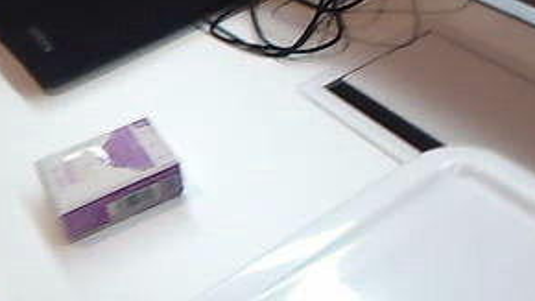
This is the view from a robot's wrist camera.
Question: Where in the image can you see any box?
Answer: x=111, y=178

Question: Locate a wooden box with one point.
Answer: I don't see a wooden box.

